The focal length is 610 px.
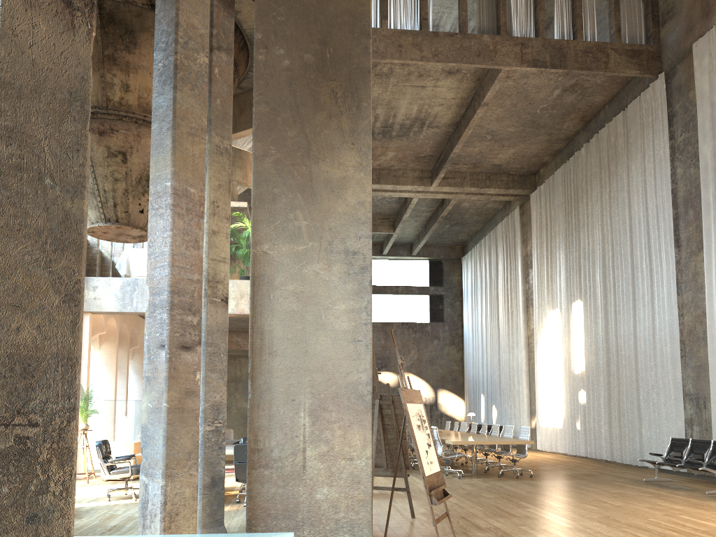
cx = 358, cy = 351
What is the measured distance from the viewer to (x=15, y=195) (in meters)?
1.87

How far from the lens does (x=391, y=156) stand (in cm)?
1950

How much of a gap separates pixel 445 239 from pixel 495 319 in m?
6.07

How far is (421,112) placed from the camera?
54.4 ft

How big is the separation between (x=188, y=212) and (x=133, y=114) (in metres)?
3.42

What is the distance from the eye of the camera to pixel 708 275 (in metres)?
11.8

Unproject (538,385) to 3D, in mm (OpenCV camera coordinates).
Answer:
(5887, 1108, 20014)

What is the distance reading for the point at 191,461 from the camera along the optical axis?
469 cm

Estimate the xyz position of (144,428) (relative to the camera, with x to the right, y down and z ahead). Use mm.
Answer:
(-1630, 591, 4690)

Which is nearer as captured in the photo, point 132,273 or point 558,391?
point 132,273

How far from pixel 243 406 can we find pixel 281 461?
23.4 m

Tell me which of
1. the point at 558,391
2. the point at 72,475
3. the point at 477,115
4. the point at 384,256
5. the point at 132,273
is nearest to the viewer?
the point at 72,475

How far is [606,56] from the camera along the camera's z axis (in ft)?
44.7

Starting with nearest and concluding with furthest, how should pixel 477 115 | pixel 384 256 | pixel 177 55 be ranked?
1. pixel 177 55
2. pixel 477 115
3. pixel 384 256

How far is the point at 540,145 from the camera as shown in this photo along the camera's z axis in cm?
1868

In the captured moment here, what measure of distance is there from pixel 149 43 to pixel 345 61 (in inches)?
115

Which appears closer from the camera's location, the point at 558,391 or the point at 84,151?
the point at 84,151

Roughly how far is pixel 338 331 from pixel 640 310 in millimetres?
11038

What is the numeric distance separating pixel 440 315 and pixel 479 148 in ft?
39.2

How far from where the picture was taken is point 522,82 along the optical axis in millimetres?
15099

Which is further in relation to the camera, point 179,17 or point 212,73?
point 212,73

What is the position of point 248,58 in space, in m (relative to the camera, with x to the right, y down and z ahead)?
(-1.55, -4.17, 8.73)

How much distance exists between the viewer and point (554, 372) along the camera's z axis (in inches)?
744
